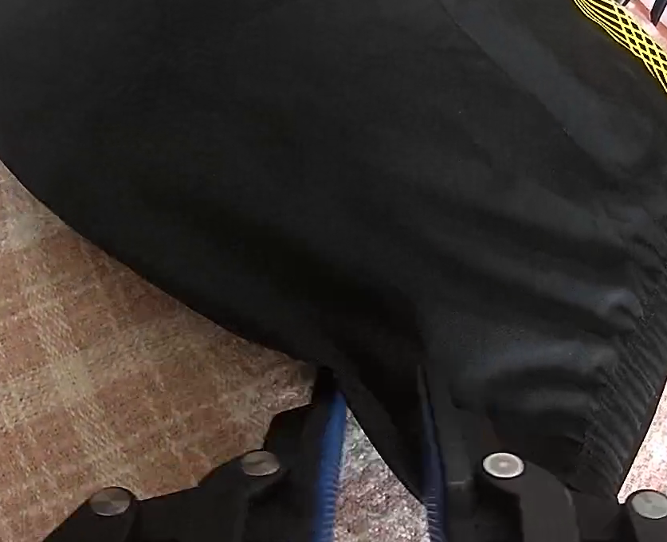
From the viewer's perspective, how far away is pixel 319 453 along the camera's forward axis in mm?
87

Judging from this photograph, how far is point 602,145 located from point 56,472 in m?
0.253

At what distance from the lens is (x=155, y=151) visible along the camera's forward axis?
13.8cm

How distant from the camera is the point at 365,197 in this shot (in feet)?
0.499

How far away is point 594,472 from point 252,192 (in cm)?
13.5

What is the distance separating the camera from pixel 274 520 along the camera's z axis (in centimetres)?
7.2

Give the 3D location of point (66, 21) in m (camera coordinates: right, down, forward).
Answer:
(-0.105, -0.093, 0.149)

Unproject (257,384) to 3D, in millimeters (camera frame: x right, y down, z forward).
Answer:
(-20, 30, 126)

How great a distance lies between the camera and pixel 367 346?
0.434 ft

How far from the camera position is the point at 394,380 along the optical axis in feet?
0.418

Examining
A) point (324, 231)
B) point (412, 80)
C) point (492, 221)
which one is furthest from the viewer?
point (412, 80)

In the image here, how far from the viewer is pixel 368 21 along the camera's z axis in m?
0.193

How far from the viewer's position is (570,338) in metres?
0.147

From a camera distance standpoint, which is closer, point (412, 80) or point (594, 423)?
point (594, 423)

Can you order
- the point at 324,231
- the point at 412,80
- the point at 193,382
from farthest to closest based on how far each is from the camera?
1. the point at 412,80
2. the point at 324,231
3. the point at 193,382

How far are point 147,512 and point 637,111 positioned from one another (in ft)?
0.916

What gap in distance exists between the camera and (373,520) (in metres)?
0.118

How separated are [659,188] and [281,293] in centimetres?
19.4

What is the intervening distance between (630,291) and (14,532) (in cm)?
21.8

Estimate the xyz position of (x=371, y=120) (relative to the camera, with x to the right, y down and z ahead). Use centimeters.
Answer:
(1.3, -5.3, 16.8)

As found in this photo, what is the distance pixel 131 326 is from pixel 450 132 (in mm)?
130

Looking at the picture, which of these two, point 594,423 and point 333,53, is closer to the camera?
point 594,423
